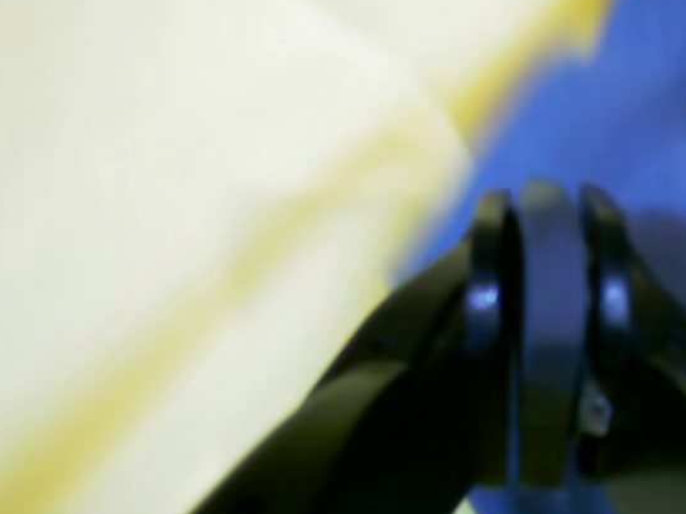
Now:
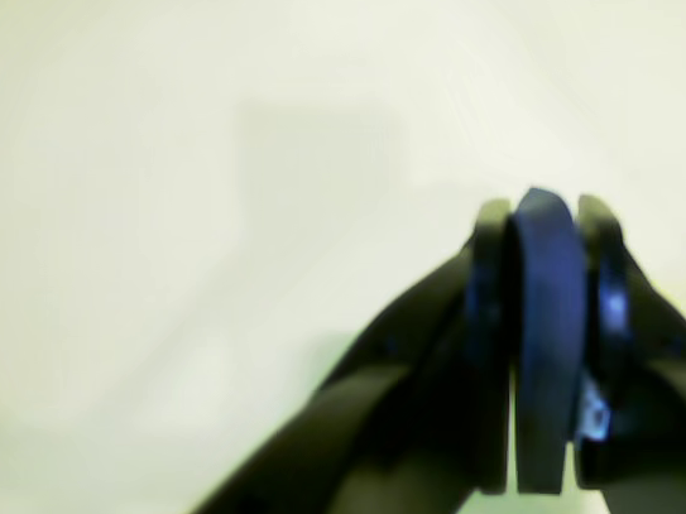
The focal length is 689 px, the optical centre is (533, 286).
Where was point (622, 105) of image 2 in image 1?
out of view
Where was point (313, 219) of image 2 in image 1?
[70, 174]
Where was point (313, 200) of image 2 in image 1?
[66, 155]
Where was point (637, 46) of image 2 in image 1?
out of view
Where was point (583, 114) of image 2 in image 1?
[334, 2]
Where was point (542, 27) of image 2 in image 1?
out of view
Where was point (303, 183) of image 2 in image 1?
[52, 142]
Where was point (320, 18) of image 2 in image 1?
out of view
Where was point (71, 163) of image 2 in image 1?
out of view
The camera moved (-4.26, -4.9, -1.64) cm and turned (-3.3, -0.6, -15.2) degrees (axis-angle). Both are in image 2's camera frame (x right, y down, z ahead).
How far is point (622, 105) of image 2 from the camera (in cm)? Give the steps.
In image 1: out of view, so can't triangulate
Estimated depth ≈ 19.9 cm
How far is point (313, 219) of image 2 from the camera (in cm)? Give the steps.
In image 1: (70, 174)
Lens distortion: small
With the camera's turn undone = (70, 174) rotated by (3.3, 0.6, 15.2) degrees = (124, 16)
Shift in y = 16 − 219 = -203 px
Pixels from centre = 16 − 286 = -270 px
Depth = (focal length × move down − pixels from centre × move ahead) ÷ shift = (689 × (-4.9) − (-270) × (-1.64)) ÷ (-203) = (-3376.1 − 442.8) ÷ (-203) = -3818.9 ÷ (-203) = 18.8 cm
